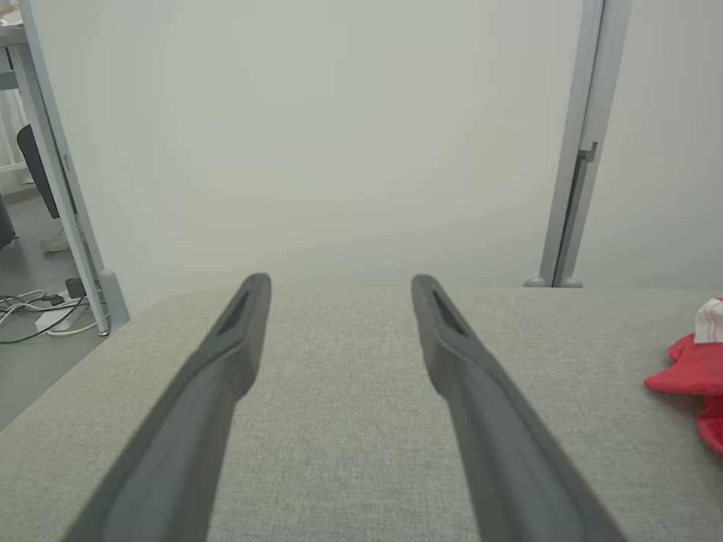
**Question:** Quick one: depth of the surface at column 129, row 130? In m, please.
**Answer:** The camera is 0.694 metres from the surface at column 129, row 130.

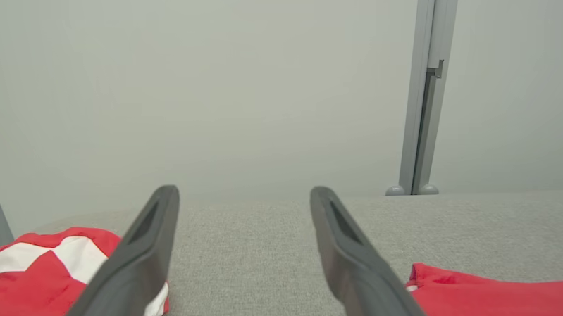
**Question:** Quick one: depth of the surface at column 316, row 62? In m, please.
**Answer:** The camera is 0.666 metres from the surface at column 316, row 62.

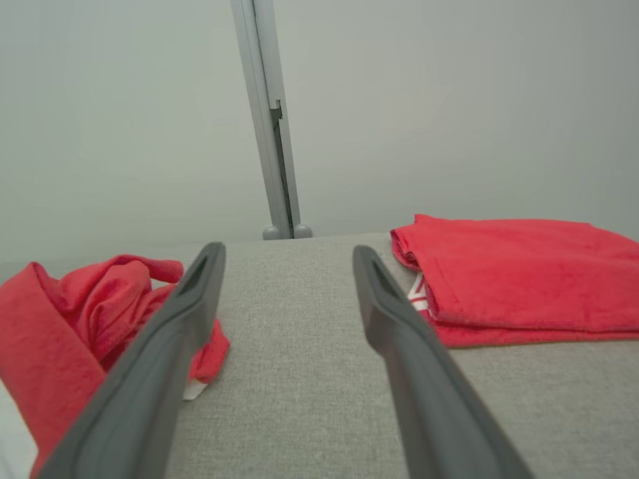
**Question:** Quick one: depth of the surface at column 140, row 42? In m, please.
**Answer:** The camera is 0.527 metres from the surface at column 140, row 42.

